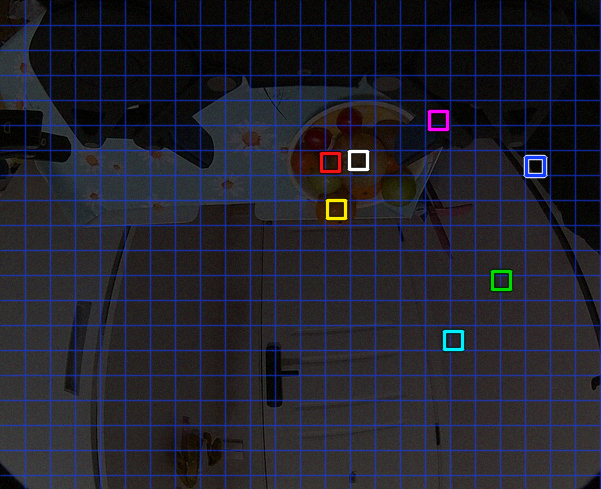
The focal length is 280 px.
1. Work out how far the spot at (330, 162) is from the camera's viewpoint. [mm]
That's 343 millimeters.
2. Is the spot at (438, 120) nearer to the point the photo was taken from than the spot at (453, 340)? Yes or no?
Yes.
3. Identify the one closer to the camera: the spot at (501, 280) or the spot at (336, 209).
The spot at (336, 209) is closer to the camera.
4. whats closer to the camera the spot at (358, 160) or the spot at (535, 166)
The spot at (358, 160) is closer to the camera.
